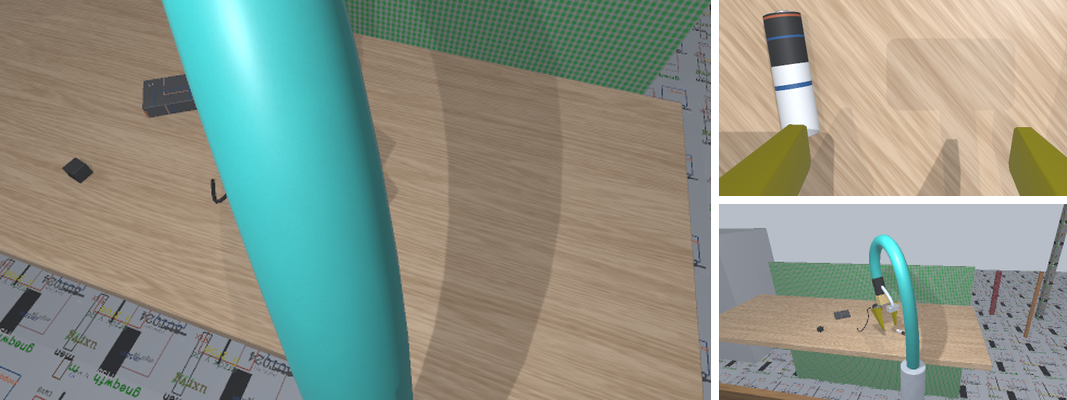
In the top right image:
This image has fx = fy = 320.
Prompt: Must the end effector translate rightward to align with the battery?
Response: Nope.

Prompt: how far is the battery in front of gripper along the direction its pointing
Response: About 3.5 centimeters.

